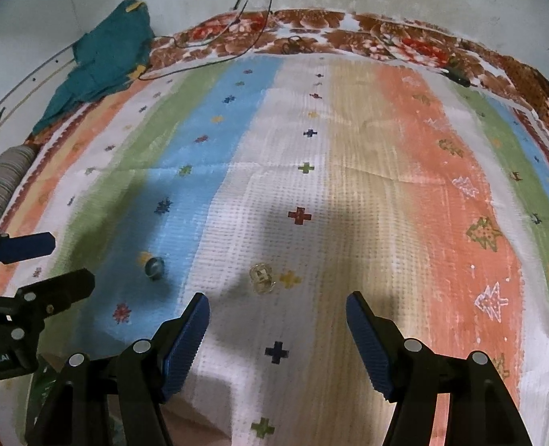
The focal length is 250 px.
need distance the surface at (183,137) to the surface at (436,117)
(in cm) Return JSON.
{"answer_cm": 38.2}

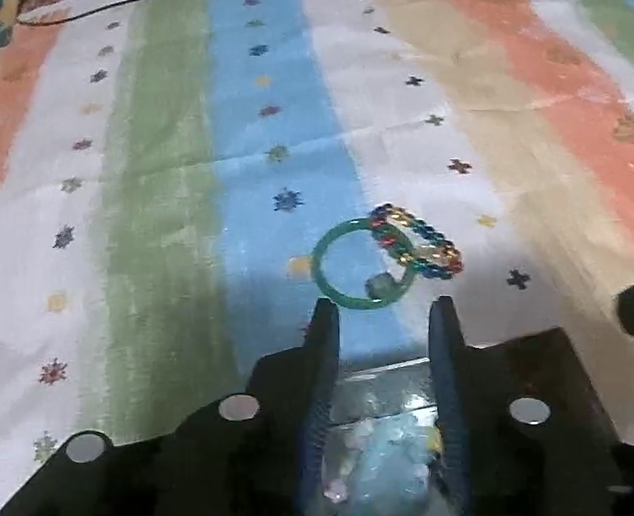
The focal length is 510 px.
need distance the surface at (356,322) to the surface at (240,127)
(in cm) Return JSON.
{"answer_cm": 22.1}

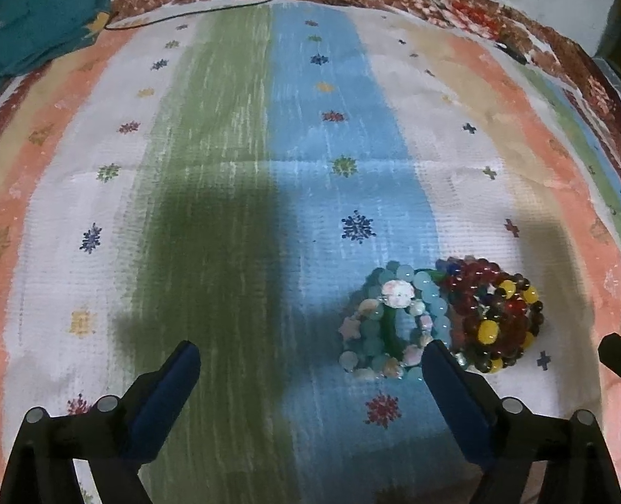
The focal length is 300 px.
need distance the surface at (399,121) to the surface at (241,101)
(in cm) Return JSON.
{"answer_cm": 14.7}

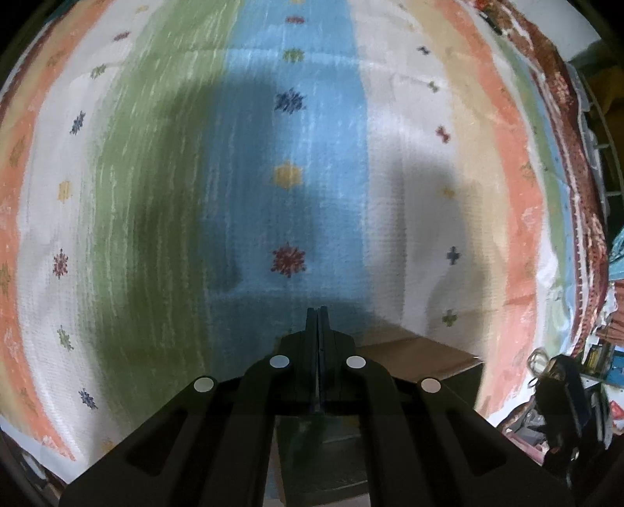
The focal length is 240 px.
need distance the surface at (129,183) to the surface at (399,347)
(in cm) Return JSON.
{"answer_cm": 22.5}

